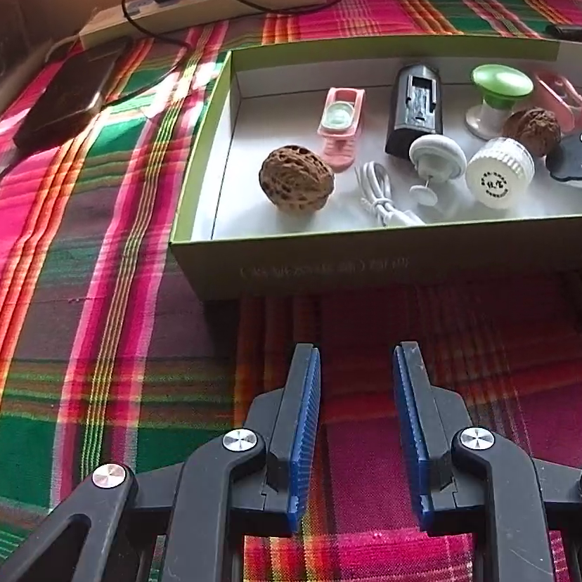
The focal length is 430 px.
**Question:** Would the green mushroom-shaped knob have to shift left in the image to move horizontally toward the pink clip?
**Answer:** yes

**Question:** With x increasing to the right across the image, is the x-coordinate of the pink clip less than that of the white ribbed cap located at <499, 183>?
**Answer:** yes

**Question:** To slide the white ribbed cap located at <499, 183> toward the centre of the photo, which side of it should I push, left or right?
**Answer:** right

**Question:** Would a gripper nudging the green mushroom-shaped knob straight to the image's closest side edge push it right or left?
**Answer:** right

